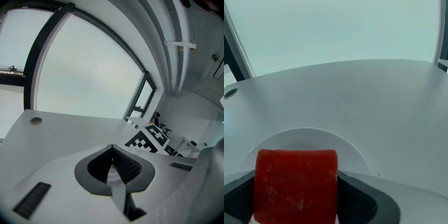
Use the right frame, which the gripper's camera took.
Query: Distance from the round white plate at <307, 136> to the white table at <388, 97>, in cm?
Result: Best guess: 16.9 centimetres.
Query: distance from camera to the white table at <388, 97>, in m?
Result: It's about 0.218 metres away.
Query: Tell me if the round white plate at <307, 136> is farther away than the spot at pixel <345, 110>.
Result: no
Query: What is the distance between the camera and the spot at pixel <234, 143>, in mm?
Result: The spot at pixel <234, 143> sits about 124 millimetres away.
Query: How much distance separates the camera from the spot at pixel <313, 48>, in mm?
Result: Somewhere near 620 millimetres.
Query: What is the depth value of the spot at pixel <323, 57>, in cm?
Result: Approximately 67.2 centimetres.
